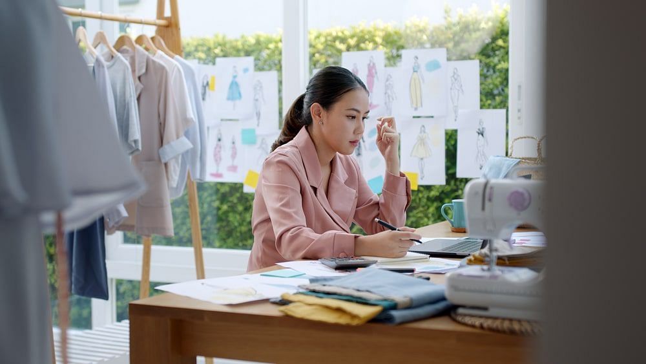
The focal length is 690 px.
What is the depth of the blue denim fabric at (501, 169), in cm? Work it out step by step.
Endpoints: (485, 163), (519, 163)
True size ≈ 13.1 cm
Size in the image = 519 - 485 = 34 px
Depth = focal length × true size / size in the image = 690 × 13.1 / 34 = 265.9 cm
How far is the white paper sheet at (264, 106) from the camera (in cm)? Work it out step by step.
Endpoints: (265, 71), (267, 134)
True size ≈ 34.1 cm
Size in the image = √((267 - 265)² + (134 - 71)²) = 63 px
Depth = focal length × true size / size in the image = 690 × 34.1 / 63 = 373.5 cm
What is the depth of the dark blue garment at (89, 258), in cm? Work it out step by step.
Endpoints: (99, 217), (104, 300)
True size ≈ 36.7 cm
Size in the image = √((104 - 99)² + (300 - 217)²) = 83 px
Depth = focal length × true size / size in the image = 690 × 36.7 / 83 = 305.1 cm
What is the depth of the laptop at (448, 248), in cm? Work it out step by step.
Endpoints: (411, 248), (484, 247)
True size ≈ 20.9 cm
Size in the image = √((484 - 411)² + (248 - 247)²) = 73 px
Depth = focal length × true size / size in the image = 690 × 20.9 / 73 = 197.5 cm
